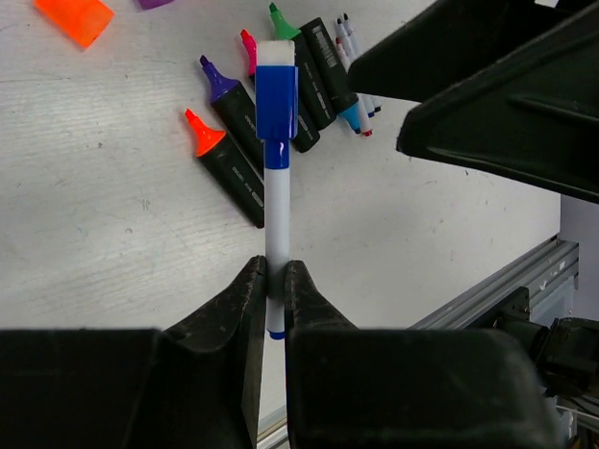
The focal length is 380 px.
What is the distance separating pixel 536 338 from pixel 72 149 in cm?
54.1

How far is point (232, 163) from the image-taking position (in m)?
0.262

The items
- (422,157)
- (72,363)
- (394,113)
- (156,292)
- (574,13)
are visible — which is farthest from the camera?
(394,113)

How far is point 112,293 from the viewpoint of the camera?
240 millimetres

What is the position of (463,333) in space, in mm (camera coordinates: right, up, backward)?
(15, -10, -35)

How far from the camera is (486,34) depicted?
169 millimetres

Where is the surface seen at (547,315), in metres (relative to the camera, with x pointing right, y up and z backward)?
(0.432, -0.159, -0.658)

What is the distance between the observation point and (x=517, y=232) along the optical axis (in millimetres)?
558

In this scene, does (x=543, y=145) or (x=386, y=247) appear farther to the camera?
(x=386, y=247)

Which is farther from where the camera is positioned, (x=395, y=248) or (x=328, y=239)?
(x=395, y=248)

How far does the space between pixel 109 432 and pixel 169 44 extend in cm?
26.2

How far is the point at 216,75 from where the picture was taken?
252 millimetres

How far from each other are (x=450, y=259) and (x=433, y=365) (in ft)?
1.524

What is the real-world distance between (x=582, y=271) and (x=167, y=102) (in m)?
0.773

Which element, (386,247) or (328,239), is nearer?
(328,239)

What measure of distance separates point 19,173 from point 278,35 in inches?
7.64

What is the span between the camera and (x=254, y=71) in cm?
27.5

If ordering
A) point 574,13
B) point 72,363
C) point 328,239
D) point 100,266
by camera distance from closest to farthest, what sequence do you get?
point 72,363, point 574,13, point 100,266, point 328,239

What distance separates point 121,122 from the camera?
0.761 ft

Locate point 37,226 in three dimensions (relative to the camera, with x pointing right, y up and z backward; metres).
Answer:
(-0.150, -0.001, -0.212)

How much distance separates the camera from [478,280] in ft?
1.667

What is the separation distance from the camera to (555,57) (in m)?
0.108
